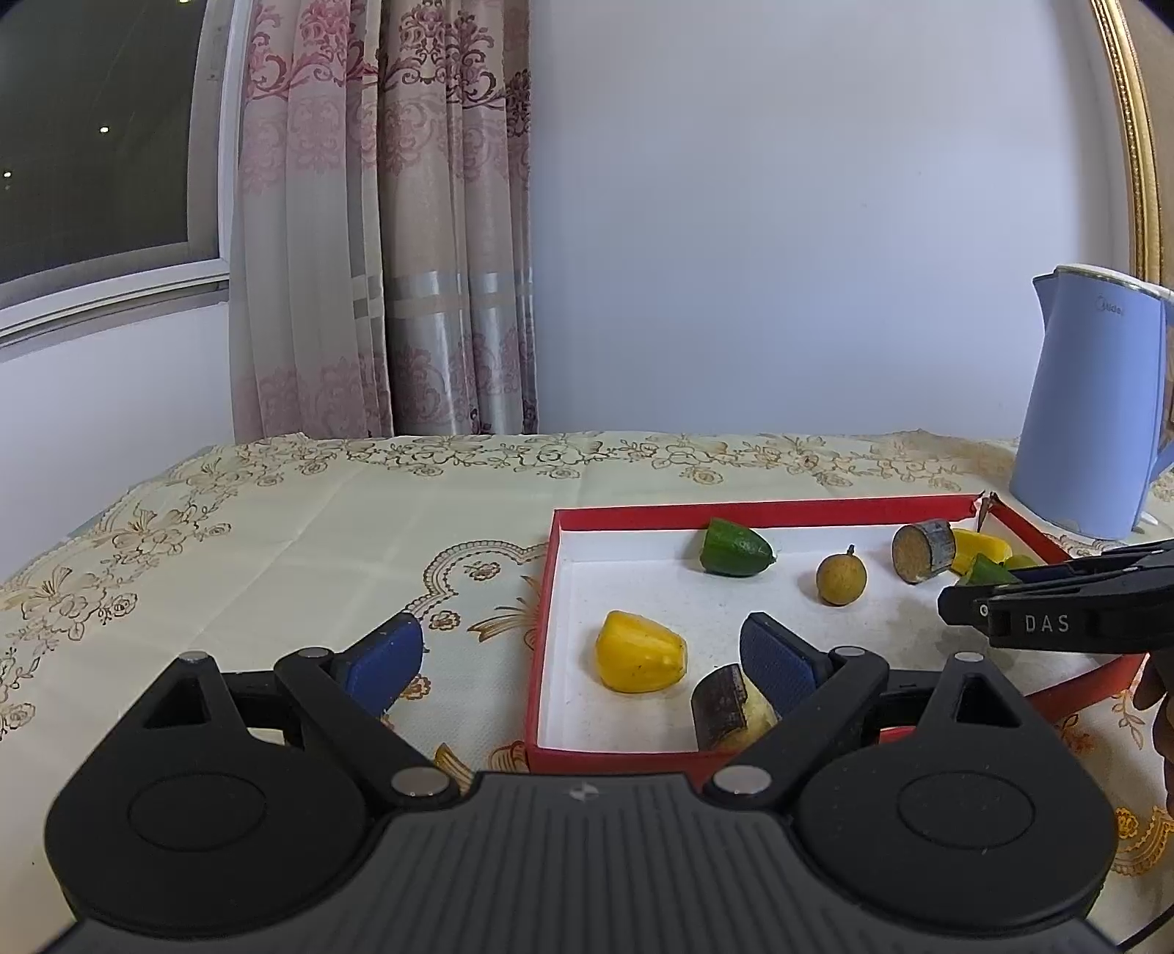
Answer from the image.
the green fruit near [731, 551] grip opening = 0.03 m.
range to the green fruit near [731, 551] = 0.30 m.
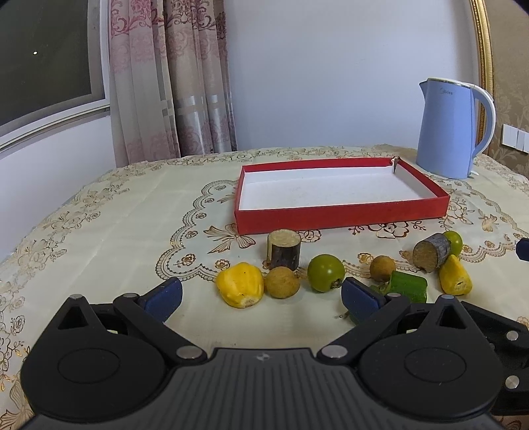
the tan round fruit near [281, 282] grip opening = 0.03 m.
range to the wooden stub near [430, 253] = 0.21 m.
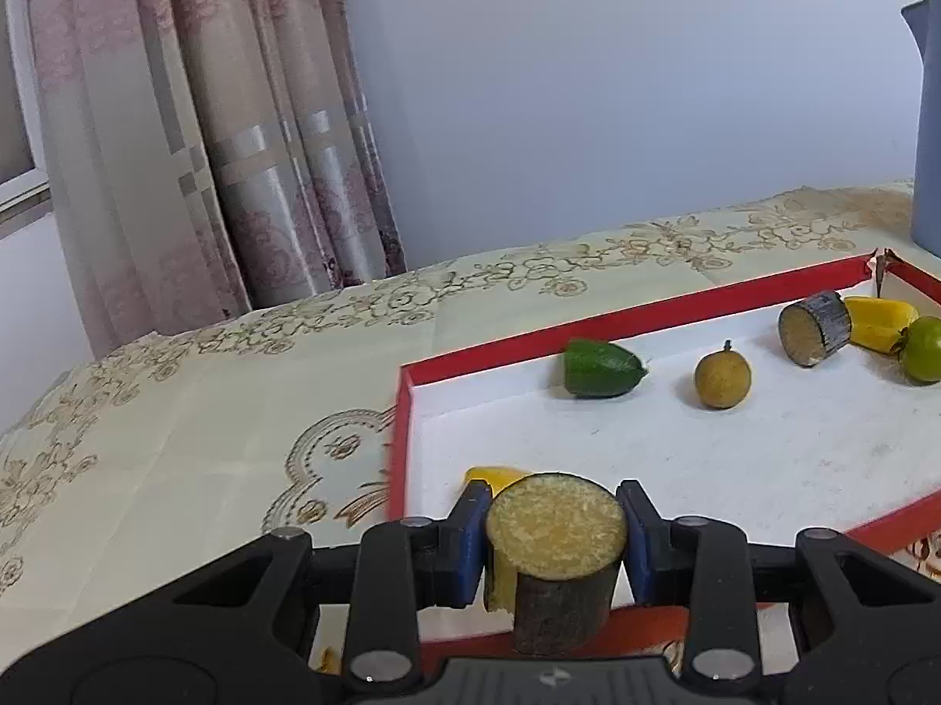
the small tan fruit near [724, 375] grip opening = 0.03 m.
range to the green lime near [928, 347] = 0.26 m.
